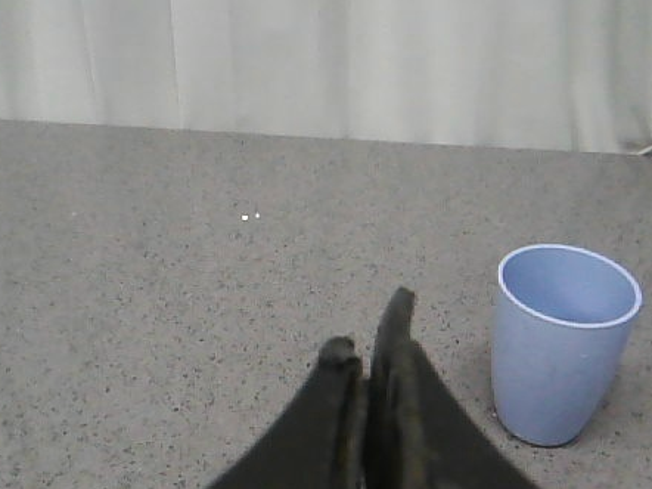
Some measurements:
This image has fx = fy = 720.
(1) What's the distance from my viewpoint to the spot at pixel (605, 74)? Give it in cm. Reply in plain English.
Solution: The spot at pixel (605, 74) sits about 73.4 centimeters away.
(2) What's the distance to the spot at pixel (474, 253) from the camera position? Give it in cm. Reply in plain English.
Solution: Depth: 61.4 centimeters.
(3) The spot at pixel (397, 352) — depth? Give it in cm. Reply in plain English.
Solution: It's roughly 11.2 centimeters from the lens.
